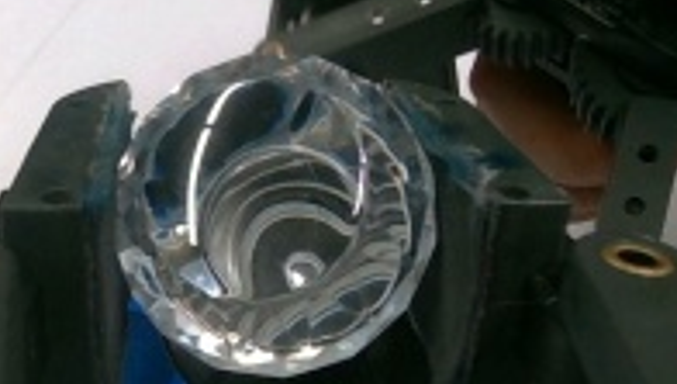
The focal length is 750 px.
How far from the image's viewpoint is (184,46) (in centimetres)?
38.2

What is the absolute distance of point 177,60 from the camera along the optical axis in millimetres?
373

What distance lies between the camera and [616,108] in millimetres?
157

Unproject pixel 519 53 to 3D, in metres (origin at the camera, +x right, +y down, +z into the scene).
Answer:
(0.038, -0.030, 0.169)

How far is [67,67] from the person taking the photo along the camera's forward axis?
1.215 feet

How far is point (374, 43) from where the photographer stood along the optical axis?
0.527 feet

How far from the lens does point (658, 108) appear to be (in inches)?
5.81

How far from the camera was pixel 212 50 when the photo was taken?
379 millimetres

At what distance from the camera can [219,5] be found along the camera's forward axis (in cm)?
40.8

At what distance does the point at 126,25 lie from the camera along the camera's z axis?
0.40 m
